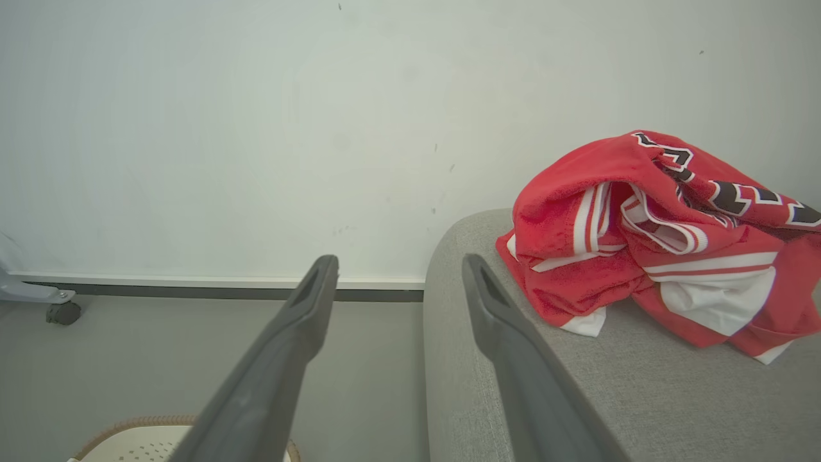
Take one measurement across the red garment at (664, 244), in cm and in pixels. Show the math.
Physical span ≈ 14.6 cm
Endpoints: (653, 318), (681, 140)
Span in the image = √((681 - 653)² + (318 - 140)²) = 180 px
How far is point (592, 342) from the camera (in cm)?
25.5
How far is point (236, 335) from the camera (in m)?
0.69
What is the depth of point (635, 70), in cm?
46.7
